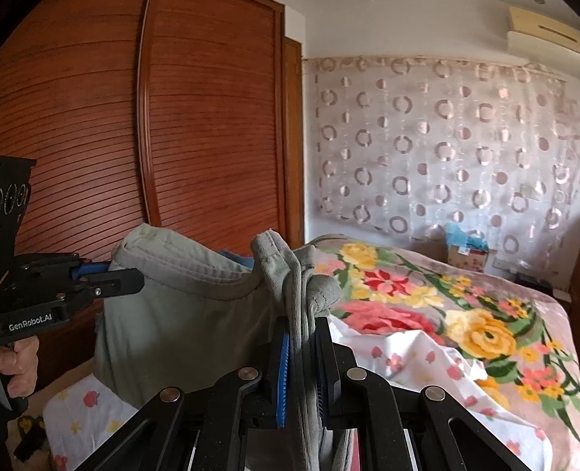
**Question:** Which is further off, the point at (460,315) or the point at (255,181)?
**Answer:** the point at (255,181)

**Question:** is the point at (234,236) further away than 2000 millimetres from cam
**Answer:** no

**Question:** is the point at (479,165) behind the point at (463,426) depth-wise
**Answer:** yes

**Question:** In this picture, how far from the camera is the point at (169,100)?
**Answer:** 758 millimetres

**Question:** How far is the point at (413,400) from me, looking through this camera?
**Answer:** 63 millimetres

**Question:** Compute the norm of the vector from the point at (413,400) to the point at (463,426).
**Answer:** 20 millimetres

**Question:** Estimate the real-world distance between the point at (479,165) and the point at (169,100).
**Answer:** 1741 millimetres

